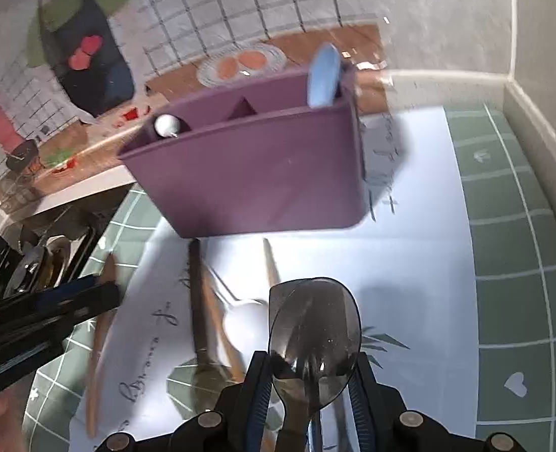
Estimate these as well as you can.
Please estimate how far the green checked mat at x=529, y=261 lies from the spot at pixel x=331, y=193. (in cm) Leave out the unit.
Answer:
14.7
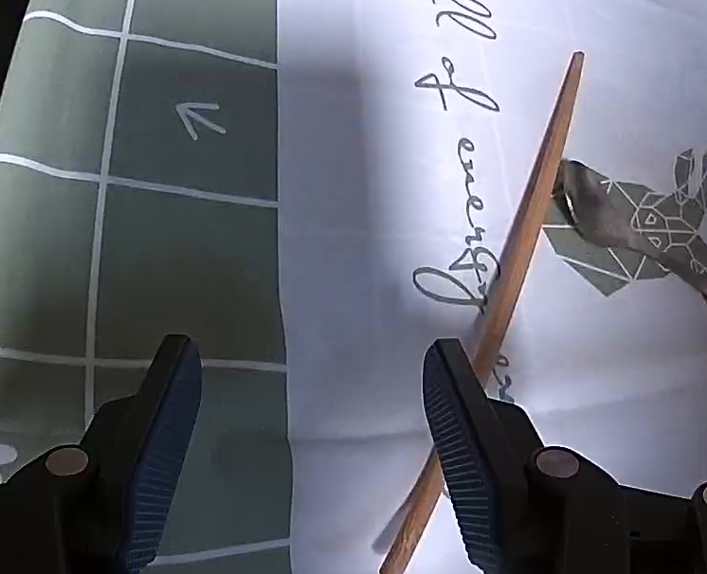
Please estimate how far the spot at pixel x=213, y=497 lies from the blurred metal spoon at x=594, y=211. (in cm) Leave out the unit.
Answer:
16.0
